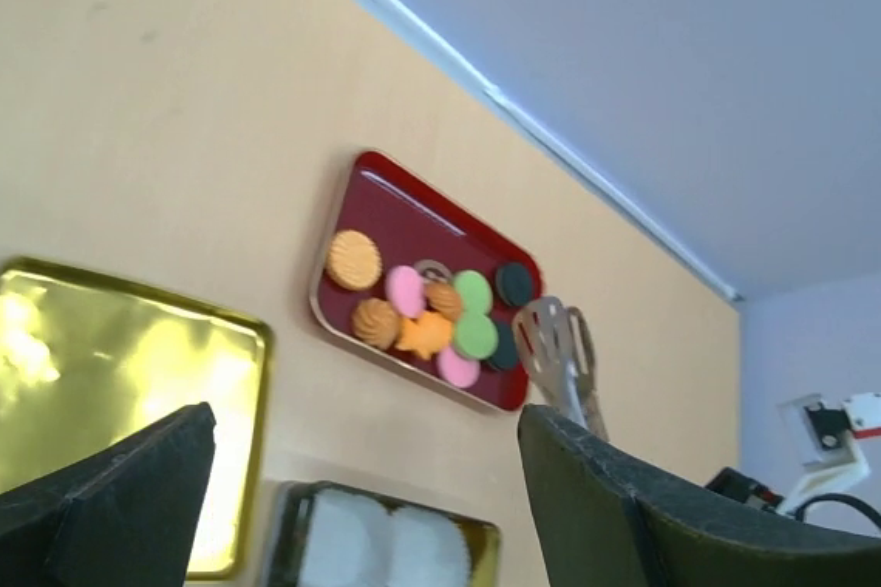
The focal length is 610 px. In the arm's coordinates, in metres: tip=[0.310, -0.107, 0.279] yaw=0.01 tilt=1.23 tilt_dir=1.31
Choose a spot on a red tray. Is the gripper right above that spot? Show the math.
Red tray: at (411, 223)
Where the gripper would land: (113, 471)
Error right in the image ≈ 0.222 m
Error up in the image ≈ 0.221 m
Image right, in the arm's axes = (cos(yaw), sin(yaw)) = (cos(0.01), sin(0.01)) = (1.000, 0.010)
Image up, in the arm's axes = (-sin(yaw), cos(yaw)) = (-0.010, 1.000)
Move = error right · image right + error up · image up = 0.222 · (1.000, 0.010) + 0.221 · (-0.010, 1.000) = (0.220, 0.223) m
Target = tip + move = (0.310, -0.107) + (0.220, 0.223) = (0.530, 0.116) m
Length of the move = √(0.220² + 0.223²) = 0.313 m
Lined up (within 0.02 m)? 0.313 ≥ 0.02, so no
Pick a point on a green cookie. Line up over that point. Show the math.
Green cookie: at (476, 339)
Where the gripper would land: (113, 471)
Error right in the image ≈ 0.281 m
Error up in the image ≈ 0.121 m
Image right, in the arm's axes = (cos(yaw), sin(yaw)) = (cos(0.01), sin(0.01)) = (1.000, 0.010)
Image up, in the arm's axes = (-sin(yaw), cos(yaw)) = (-0.010, 1.000)
Move = error right · image right + error up · image up = 0.281 · (1.000, 0.010) + 0.121 · (-0.010, 1.000) = (0.280, 0.124) m
Target = tip + move = (0.310, -0.107) + (0.280, 0.124) = (0.590, 0.017) m
Length of the move = √(0.280² + 0.124²) = 0.306 m
Lined up to begin with (within 0.02 m)? 0.306 ≥ 0.02, so no
